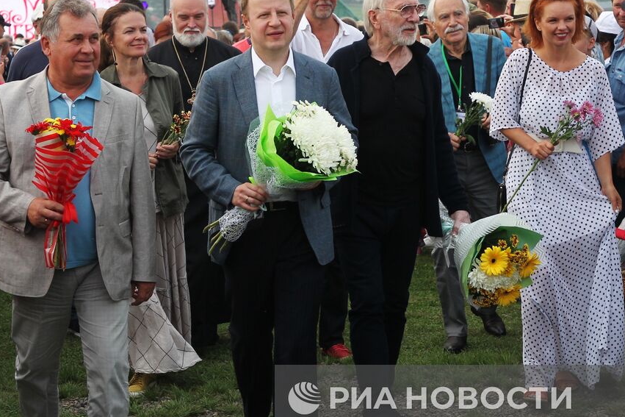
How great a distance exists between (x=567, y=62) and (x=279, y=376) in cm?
251

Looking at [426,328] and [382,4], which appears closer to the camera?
[382,4]

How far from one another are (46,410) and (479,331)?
3629 millimetres

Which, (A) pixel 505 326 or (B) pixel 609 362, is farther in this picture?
(A) pixel 505 326

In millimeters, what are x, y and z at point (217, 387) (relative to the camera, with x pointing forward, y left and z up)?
(6419, 568, -1064)

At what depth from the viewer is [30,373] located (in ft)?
16.1

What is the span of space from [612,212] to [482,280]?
1202 millimetres

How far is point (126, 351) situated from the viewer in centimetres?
488

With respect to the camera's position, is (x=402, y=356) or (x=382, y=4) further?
(x=402, y=356)

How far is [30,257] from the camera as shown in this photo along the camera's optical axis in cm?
473

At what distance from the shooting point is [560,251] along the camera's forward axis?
6.27 meters

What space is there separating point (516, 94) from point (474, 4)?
9.00 m

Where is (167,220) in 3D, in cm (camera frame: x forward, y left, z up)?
(674, 91, -7)

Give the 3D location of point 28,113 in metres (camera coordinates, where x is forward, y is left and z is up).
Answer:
(4.81, 1.28, 0.43)

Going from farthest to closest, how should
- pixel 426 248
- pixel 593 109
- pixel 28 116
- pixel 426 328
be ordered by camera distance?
pixel 426 248 → pixel 426 328 → pixel 593 109 → pixel 28 116

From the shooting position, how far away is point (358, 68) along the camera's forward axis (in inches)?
219

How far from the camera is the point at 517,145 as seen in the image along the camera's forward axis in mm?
6399

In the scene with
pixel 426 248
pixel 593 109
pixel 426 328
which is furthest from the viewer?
pixel 426 248

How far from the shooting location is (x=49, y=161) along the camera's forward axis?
4546 millimetres

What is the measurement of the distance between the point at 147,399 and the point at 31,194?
2.00m

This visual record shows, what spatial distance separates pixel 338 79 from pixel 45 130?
1.52 m

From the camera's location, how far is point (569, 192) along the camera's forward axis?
246 inches

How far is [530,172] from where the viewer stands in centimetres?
623
